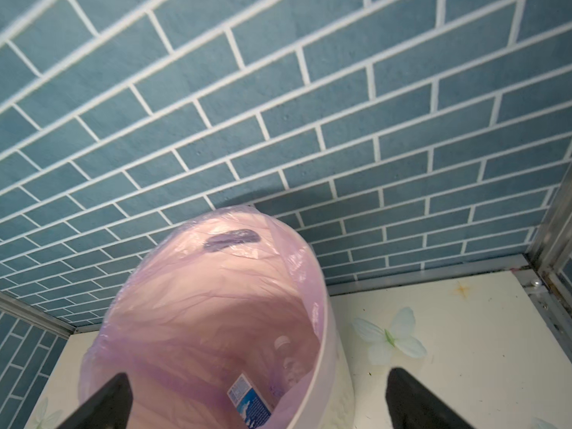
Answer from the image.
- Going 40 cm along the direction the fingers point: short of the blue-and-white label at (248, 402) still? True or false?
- false
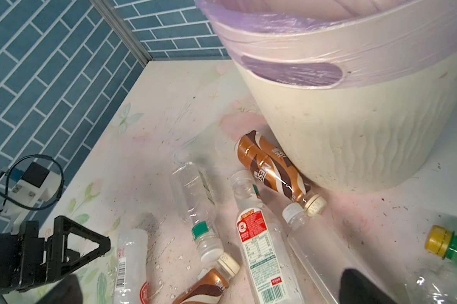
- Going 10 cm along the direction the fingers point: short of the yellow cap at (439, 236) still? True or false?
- true
